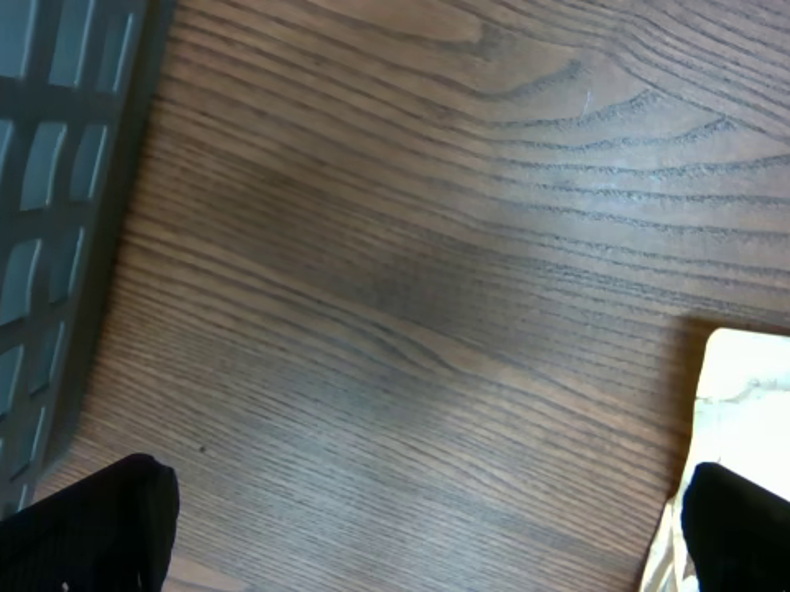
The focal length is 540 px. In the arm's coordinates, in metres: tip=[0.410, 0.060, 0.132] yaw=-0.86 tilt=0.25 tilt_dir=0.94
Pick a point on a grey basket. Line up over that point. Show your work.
Grey basket: pixel (25, 73)
Going straight down, the gripper lands at: (442, 308)
Gap right in the image: about -0.101 m
Gap up in the image: about 0.079 m
Image right, in the arm's axes = (cos(yaw), sin(yaw)) = (cos(-0.86), sin(-0.86)) = (0.652, -0.758)
Image up, in the arm's axes = (-sin(yaw), cos(yaw)) = (0.758, 0.652)
Move = gap right * image right + gap up * image up = -0.101 * (0.652, -0.758) + 0.079 * (0.758, 0.652) = (-0.006, 0.128) m
New position = tip + move = (0.410, 0.060) + (-0.006, 0.128) = (0.404, 0.188) m
Length of the move = sqrt((-0.006)^2 + 0.128^2) = 0.128 m
Lined up before the move (within 0.02 m)? 0.128 >= 0.02, so no
